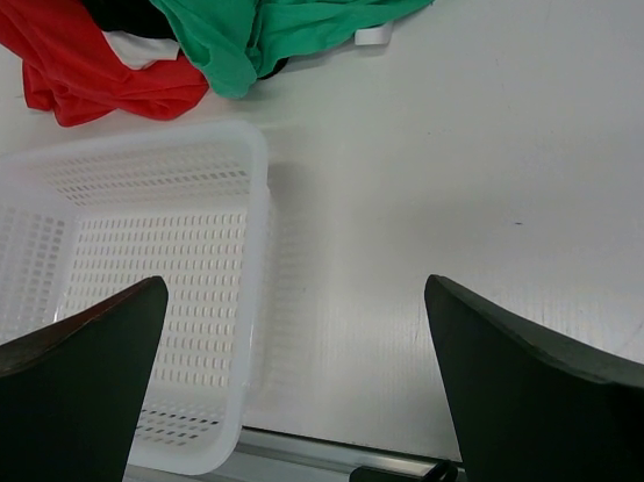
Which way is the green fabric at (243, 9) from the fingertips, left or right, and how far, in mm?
50 millimetres to the left.

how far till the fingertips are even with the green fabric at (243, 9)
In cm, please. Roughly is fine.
35 centimetres.

